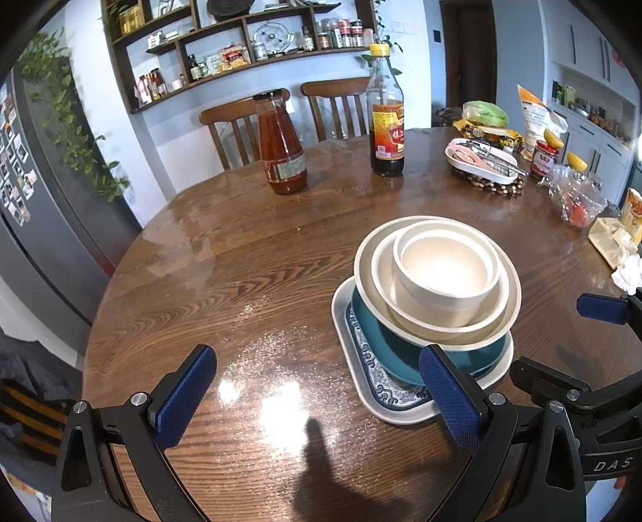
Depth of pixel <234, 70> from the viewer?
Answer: 80.2 centimetres.
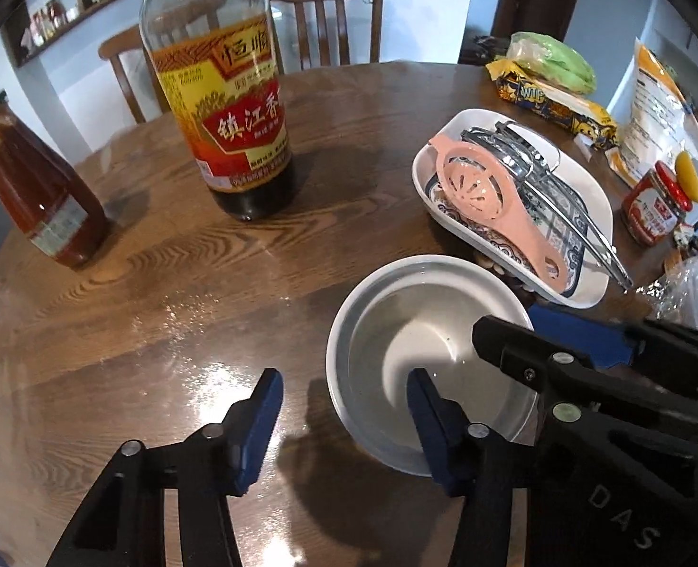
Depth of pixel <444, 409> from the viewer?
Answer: 8.2 centimetres.
